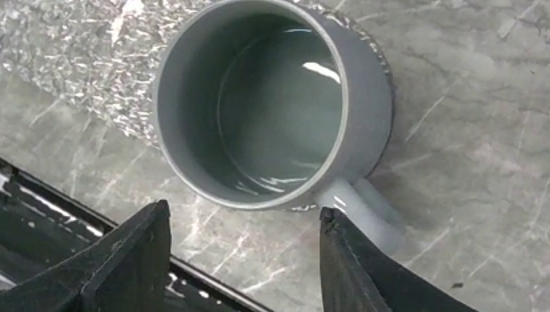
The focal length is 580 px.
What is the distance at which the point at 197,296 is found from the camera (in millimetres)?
349

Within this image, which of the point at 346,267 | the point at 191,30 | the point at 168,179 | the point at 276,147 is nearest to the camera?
the point at 346,267

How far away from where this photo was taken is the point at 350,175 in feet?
0.863

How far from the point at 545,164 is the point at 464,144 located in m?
0.040

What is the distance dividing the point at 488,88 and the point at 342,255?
0.222 metres

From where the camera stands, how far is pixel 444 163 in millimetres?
306

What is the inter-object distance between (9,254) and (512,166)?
12.65 inches

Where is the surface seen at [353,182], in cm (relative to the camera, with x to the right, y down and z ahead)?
(3.6, 1.2, 27.1)

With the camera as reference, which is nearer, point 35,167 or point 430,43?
point 430,43

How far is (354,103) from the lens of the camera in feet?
0.785

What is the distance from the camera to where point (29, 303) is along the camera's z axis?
0.082m

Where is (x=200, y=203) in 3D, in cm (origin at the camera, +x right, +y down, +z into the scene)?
(-4.5, 2.8, 34.8)

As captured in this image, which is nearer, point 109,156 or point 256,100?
point 256,100

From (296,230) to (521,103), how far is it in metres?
0.137

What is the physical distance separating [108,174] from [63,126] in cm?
4.6

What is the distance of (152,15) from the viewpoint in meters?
0.353

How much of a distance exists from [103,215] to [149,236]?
264mm

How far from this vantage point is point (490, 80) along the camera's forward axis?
11.73 inches

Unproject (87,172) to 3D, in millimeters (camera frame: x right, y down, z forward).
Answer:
(-122, 11, 372)

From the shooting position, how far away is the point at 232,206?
245mm

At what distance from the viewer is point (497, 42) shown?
11.67 inches

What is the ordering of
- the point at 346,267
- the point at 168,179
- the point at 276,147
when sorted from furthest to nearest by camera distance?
the point at 168,179
the point at 276,147
the point at 346,267
